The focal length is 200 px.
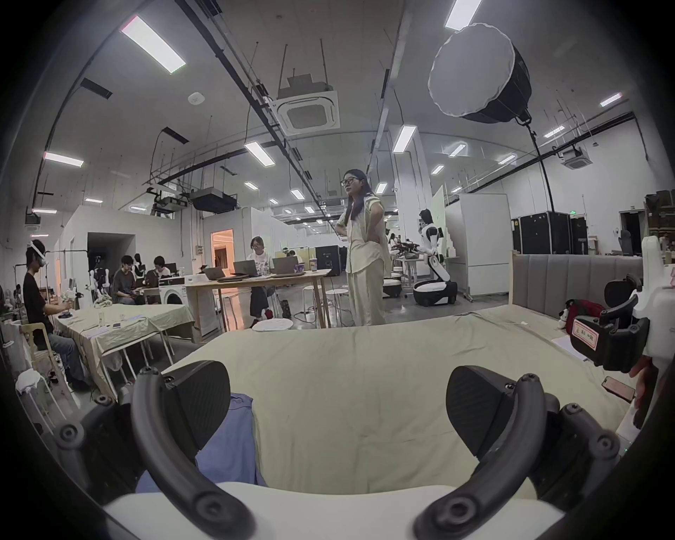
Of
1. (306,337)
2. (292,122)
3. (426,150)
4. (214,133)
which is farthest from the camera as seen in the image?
(426,150)

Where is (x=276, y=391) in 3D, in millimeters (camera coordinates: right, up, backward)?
(-206, -401, -568)

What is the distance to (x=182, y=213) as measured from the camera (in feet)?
19.511

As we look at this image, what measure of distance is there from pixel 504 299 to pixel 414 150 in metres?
5.258

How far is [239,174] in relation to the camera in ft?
22.199

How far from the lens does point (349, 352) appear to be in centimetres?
83.7

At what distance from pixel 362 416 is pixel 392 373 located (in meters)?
0.237

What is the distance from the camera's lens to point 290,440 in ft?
1.169

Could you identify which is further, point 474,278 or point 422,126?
point 422,126

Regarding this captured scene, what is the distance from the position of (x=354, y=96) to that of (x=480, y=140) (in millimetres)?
5317

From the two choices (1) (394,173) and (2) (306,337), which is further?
(1) (394,173)

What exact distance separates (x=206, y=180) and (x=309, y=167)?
4.027m

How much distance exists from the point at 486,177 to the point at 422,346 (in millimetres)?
8926

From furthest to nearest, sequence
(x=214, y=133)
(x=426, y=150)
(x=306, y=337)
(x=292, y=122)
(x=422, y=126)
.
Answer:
(x=426, y=150) > (x=422, y=126) > (x=214, y=133) > (x=292, y=122) > (x=306, y=337)

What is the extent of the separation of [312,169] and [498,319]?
789.6 centimetres

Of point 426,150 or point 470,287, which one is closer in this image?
point 470,287

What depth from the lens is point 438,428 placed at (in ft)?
1.115

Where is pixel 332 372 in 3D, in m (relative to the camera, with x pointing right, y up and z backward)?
(-0.023, -0.379, -0.680)

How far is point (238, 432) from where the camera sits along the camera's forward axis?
36.1cm

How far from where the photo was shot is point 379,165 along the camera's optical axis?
6706mm

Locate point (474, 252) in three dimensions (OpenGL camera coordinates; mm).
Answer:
(2242, 296, -2811)

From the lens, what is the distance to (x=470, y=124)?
4.489 metres

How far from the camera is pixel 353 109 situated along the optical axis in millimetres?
4300
